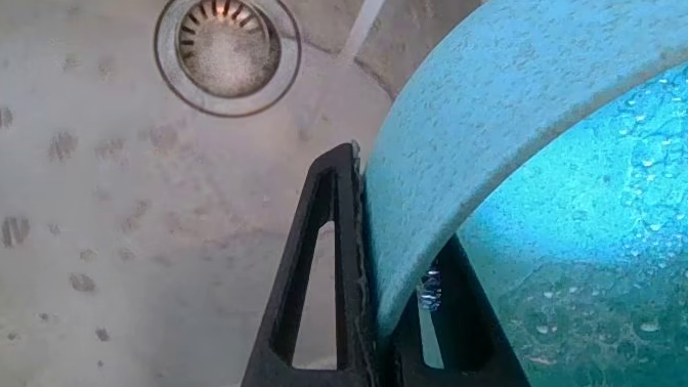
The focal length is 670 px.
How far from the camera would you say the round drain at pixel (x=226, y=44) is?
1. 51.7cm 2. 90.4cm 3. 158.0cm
1.
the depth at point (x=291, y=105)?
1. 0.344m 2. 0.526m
2.
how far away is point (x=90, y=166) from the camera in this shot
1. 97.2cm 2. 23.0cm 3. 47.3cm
3.
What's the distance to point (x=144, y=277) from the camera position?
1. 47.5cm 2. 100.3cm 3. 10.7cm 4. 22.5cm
1.
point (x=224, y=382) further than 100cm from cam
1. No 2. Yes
1.
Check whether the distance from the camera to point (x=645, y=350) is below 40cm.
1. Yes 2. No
1.
